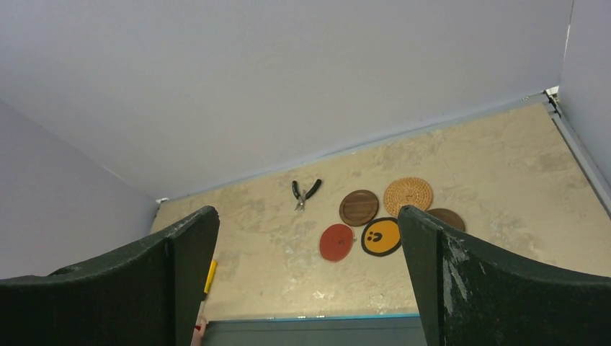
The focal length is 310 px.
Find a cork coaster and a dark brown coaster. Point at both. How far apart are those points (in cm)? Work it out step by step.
Cork coaster: at (408, 191), depth ≈ 65.1 cm
Dark brown coaster: at (359, 205), depth ≈ 68.7 cm
Difference in the image plane ≈ 10.1 cm
Depth difference = 68.7 - 65.1 = 3.6 cm
Total distance = √(difference in the image plane² + depth difference²) = √(10.1² + 3.6²) = 10.7 cm
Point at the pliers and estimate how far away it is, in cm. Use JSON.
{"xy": [302, 196], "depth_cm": 78.2}
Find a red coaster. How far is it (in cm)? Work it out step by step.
Pixel: (338, 236)
Edges: (331, 261), (340, 224)
Size in the image = √((340 - 331)² + (261 - 224)²) = 38 px
True size ≈ 8.2 cm
Depth = focal length × true size / size in the image = 310 × 8.2 / 38 = 66.9 cm
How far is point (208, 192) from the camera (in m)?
0.975
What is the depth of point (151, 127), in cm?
81.5
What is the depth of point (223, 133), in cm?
81.4
